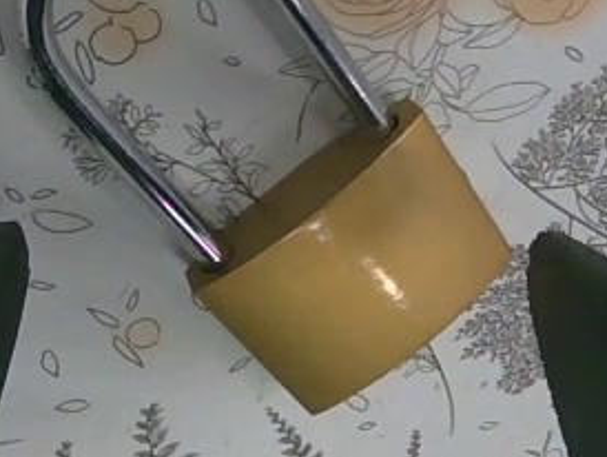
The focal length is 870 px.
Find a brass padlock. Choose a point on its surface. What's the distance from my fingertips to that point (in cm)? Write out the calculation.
Where the fingertips would meet: at (273, 251), depth ≈ 14.9 cm
Brass padlock: at (351, 265), depth ≈ 16.8 cm
Ahead = object depth − fingertip depth = 16.8 − 14.9 = 1.9 cm
Right of the fingertips ≈ 1.5 cm
Down from the fingertips ≈ 0.5 cm
Straight-line distance = √(ahead² + right² + down²) = √(1.9² + 1.5² + 0.5²) = 2.5 cm
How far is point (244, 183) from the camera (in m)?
0.174
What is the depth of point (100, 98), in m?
0.158
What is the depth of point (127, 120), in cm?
16.1
